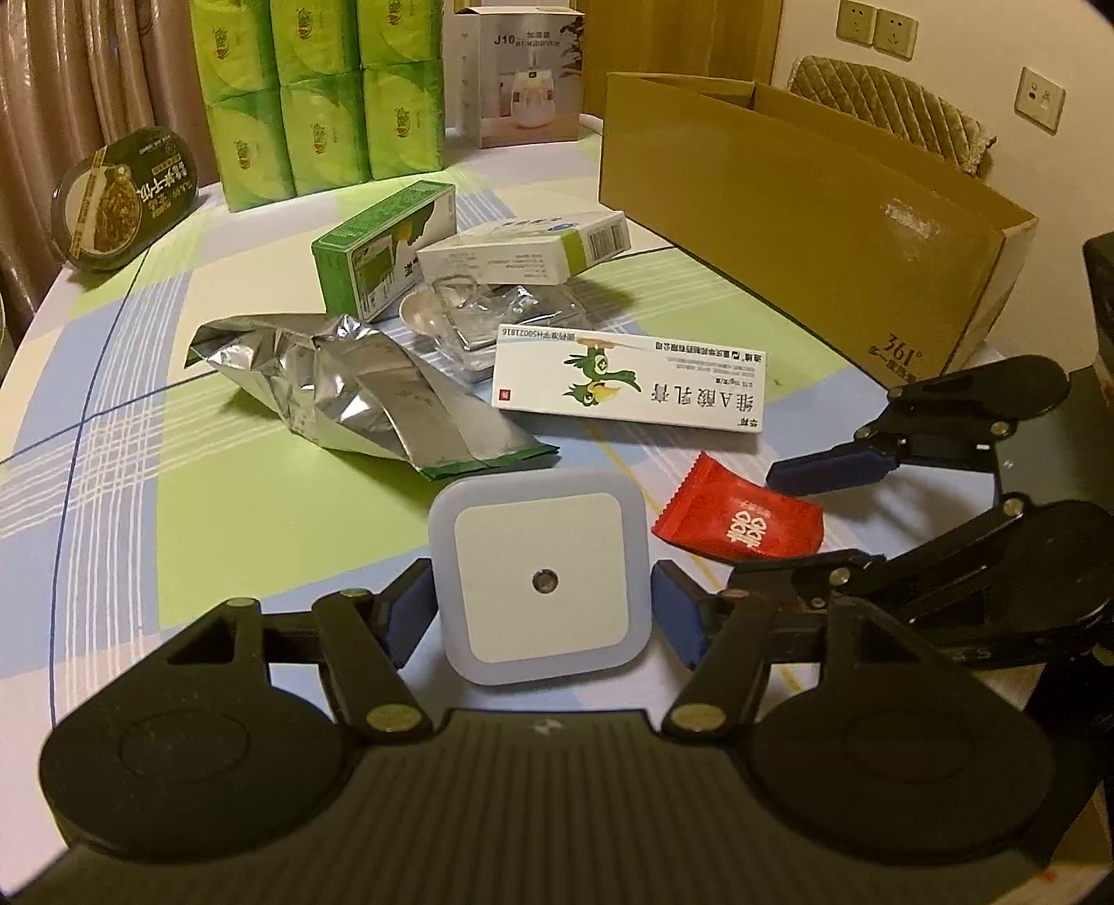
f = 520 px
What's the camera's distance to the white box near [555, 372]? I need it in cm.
22.7 centimeters
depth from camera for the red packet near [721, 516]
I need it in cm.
19.6 centimeters
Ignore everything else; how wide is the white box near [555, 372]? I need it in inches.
1.5 inches
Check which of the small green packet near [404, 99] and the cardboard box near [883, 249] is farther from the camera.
the small green packet
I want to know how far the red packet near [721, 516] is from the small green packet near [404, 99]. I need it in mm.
488 millimeters
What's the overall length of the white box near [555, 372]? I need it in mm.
123 millimeters
